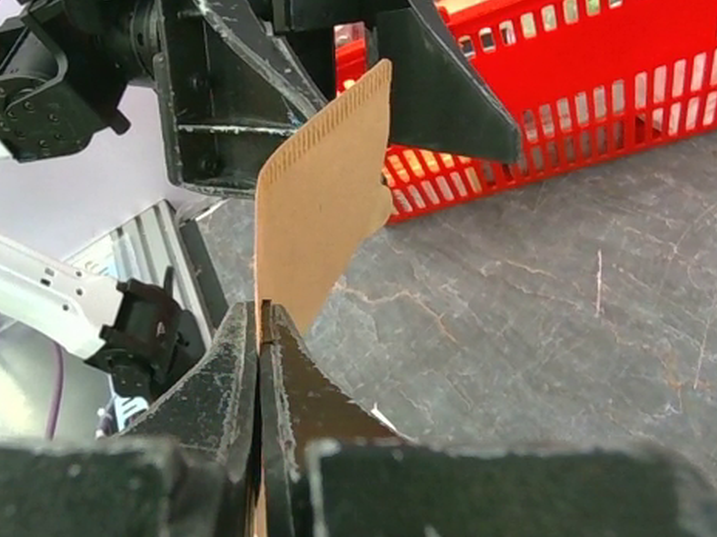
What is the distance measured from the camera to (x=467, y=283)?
2.121ft

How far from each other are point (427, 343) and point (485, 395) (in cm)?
7.4

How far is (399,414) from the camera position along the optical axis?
590 millimetres

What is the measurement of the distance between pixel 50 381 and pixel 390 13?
65.9cm

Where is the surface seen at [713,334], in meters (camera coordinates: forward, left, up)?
(0.547, -0.266, -0.049)

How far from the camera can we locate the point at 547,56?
1.786 ft

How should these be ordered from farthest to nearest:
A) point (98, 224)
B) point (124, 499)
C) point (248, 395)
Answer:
1. point (98, 224)
2. point (248, 395)
3. point (124, 499)

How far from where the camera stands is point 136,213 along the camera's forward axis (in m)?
0.889

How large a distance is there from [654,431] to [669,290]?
0.400 ft

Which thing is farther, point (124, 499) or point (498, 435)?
point (498, 435)

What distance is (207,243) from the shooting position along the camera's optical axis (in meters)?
0.810

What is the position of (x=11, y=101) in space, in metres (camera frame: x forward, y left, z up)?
(0.325, 0.182, 0.088)

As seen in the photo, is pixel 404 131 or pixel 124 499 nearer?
pixel 124 499

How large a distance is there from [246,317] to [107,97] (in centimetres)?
25.1

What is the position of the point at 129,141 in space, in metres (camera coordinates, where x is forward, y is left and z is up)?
(0.813, 0.293, 0.163)

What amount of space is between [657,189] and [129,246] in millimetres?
612

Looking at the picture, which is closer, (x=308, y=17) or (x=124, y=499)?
(x=124, y=499)

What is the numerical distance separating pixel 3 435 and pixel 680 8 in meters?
0.782

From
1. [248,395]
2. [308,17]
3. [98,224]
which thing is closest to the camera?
[248,395]

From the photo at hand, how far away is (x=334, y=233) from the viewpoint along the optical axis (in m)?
0.181

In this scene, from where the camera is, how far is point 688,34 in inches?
21.38

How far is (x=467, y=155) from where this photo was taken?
27.1cm

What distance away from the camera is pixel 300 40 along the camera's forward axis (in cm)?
28.0
